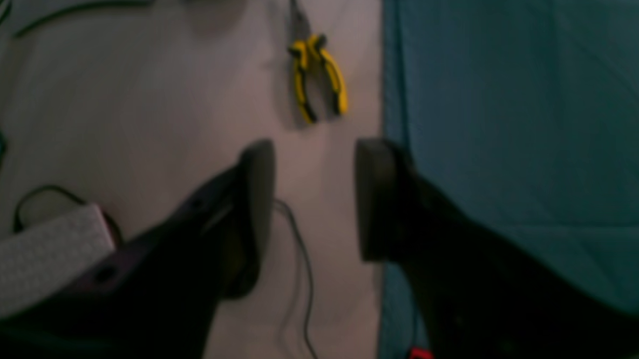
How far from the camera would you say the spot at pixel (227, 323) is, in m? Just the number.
0.34
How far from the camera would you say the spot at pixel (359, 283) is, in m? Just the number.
0.31
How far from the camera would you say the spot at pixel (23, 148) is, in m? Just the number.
0.43
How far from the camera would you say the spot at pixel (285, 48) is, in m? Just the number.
0.35
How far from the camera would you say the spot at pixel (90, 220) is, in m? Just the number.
0.35
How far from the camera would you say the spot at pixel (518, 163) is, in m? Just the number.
0.29
